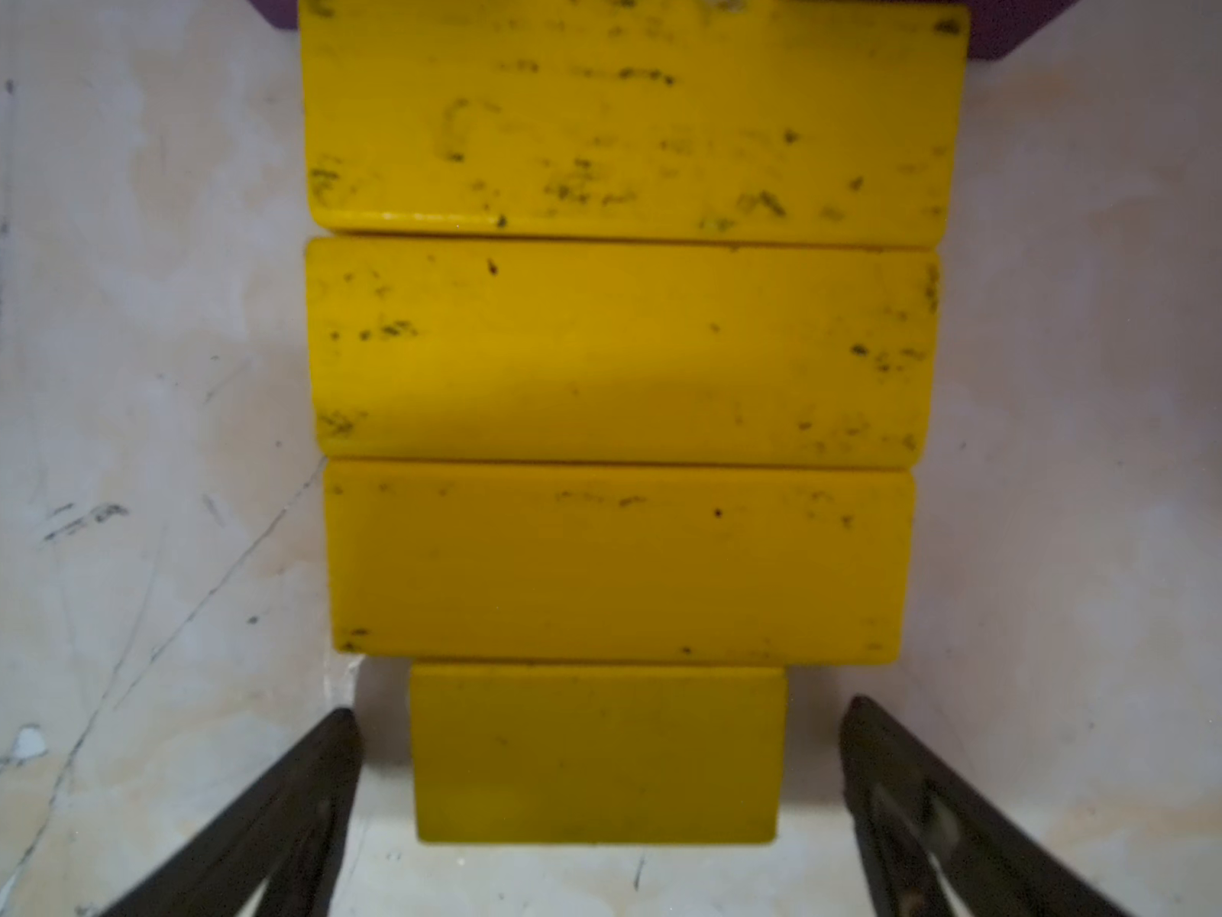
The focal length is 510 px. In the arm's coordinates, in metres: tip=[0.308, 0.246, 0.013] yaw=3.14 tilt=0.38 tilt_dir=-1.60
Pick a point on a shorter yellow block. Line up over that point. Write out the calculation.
Shorter yellow block: at (596, 753)
Spot straight below the gripper: (590, 747)
Gap right in the picture ≈ 0.000 m
Gap up in the picture ≈ 0.006 m
Picture right, in the arm's axes = (cos(yaw), sin(yaw)) = (cos(3.14), sin(3.14)) = (-1.000, 0.002)
Picture up, in the arm's axes = (-sin(yaw), cos(yaw)) = (-0.002, -1.000)
Move = gap right * picture right + gap up * picture up = 0.000 * (-1.000, 0.002) + 0.006 * (-0.002, -1.000) = (0.000, -0.006) m
New position = tip + move = (0.308, 0.246) + (0.000, -0.006) = (0.308, 0.240) m
Length of the move = sqrt(0.000^2 + (-0.006)^2) = 0.006 m
Lined up already (within 0.02 m)? 0.006 < 0.02, so yes
